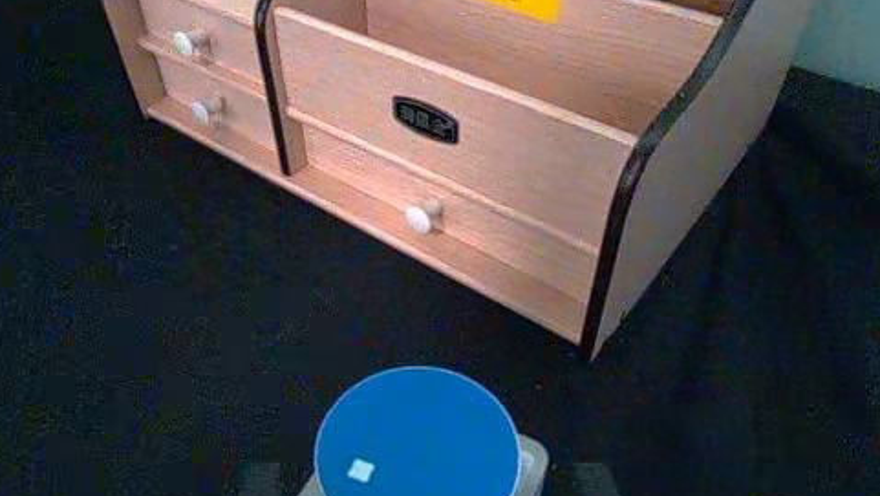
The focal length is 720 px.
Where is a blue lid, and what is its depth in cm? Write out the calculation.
Position in the image: (416, 445)
Edges: (315, 459), (518, 459)
Span in the image = 518 - 315 = 203 px
Actual span ≈ 5.2 cm
Distance = focal length × actual span / span in the image = 720 × 5.2 / 203 = 18.4 cm
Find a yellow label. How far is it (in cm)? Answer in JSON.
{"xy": [536, 0], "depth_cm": 27.4}
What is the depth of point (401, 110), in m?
0.273
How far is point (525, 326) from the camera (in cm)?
28.2
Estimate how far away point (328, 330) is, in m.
0.287
